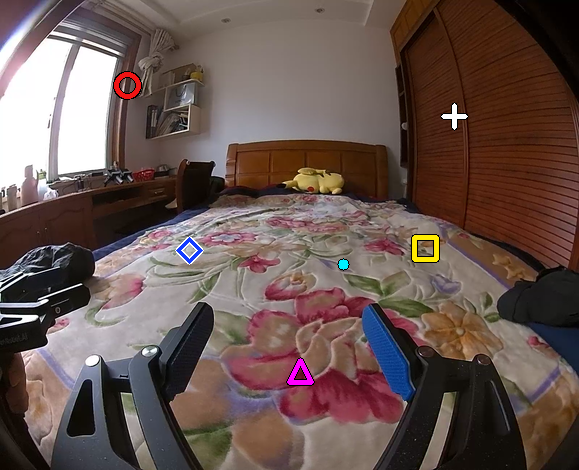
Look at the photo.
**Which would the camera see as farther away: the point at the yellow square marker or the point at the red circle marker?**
The point at the red circle marker

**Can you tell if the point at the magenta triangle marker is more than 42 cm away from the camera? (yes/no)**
No

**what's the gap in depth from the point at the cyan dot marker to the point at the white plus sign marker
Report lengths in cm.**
Around 21.3 cm

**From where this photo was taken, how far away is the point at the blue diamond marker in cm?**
Around 63.0 cm

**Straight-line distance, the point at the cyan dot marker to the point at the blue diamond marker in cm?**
Around 44.1 cm

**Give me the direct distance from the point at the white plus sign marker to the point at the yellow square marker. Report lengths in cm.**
Around 80.9 cm

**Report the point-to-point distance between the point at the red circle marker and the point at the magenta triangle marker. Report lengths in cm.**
Around 237.9 cm

